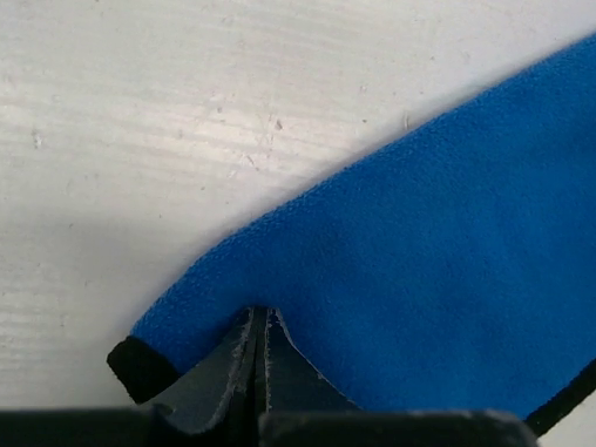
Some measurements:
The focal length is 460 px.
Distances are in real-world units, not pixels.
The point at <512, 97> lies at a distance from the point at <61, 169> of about 16.3 cm.
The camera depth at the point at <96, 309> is 13.4 cm.
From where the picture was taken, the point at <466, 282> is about 17.3 cm away.
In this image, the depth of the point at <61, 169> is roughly 13.0 cm.
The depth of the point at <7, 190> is 12.5 cm.
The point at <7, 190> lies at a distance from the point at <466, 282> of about 15.6 cm.
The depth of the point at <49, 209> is 12.9 cm.
